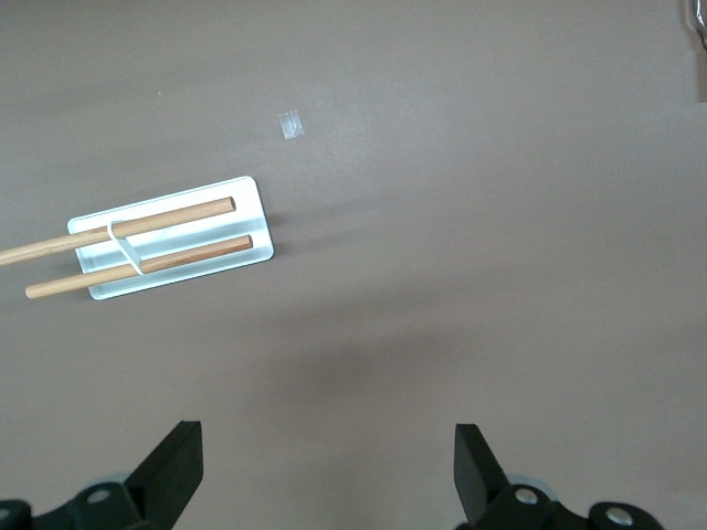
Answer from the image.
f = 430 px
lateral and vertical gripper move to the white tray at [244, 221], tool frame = 0.13 meters left / 0.09 meters up
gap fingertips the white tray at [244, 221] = 0.41 meters
